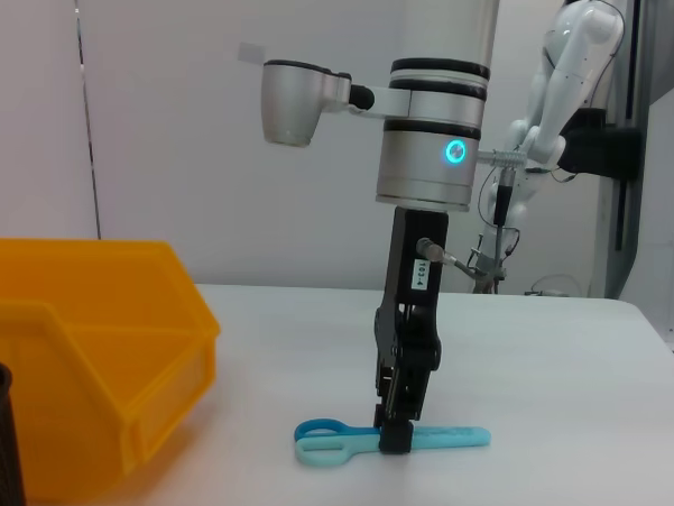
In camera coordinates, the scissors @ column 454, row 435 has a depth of 430 mm.
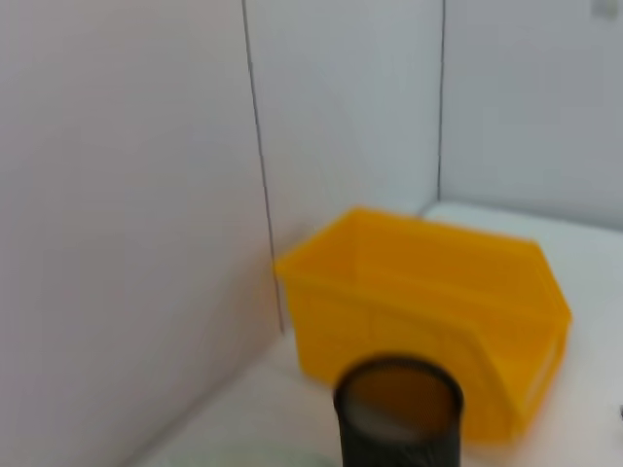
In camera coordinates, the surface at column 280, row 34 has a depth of 535 mm.
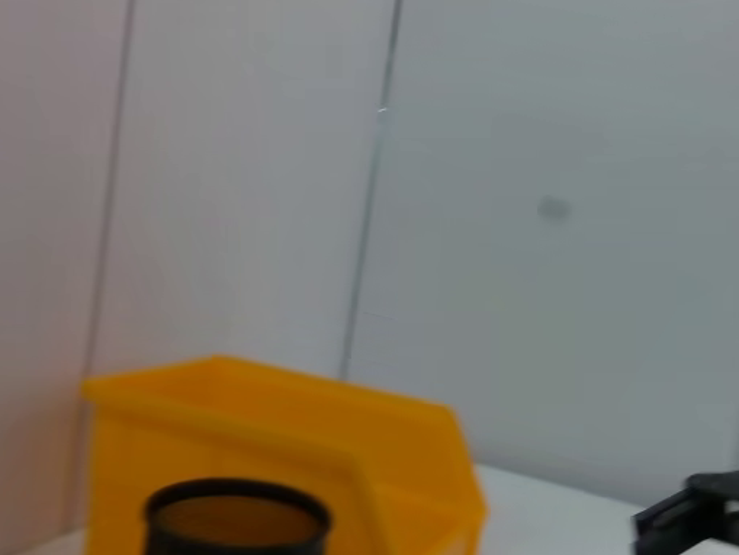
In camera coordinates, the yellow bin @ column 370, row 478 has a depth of 442 mm.
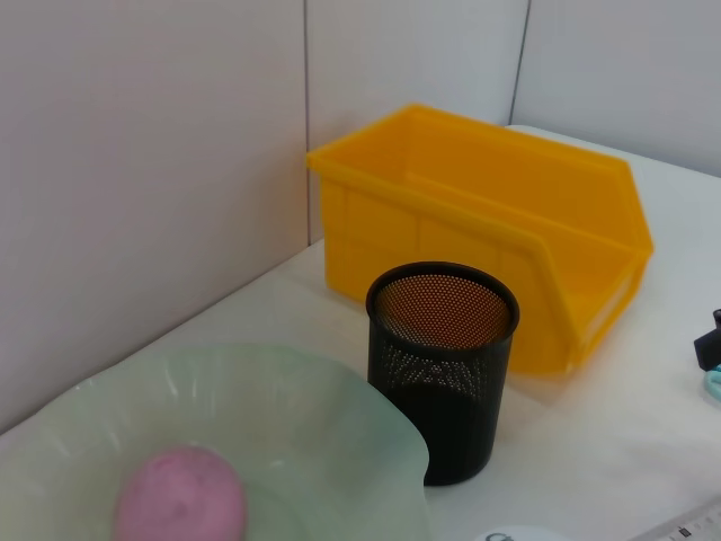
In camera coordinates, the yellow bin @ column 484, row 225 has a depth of 417 mm.
